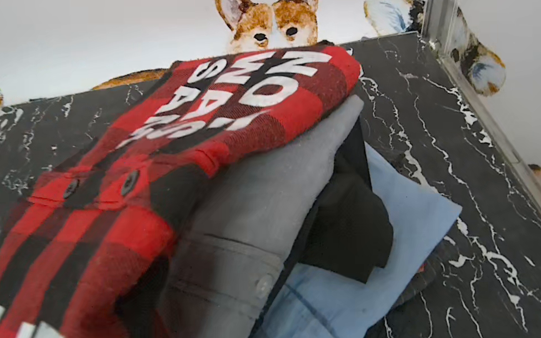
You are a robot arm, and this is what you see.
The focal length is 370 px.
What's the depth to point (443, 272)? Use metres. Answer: 0.315 meters.
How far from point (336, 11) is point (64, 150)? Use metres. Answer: 0.397 meters.
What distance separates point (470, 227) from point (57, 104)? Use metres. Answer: 0.535 meters.
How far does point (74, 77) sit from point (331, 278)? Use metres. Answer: 0.499 meters.
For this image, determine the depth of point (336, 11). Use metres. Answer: 0.534 meters.
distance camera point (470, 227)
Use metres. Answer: 0.333 meters.
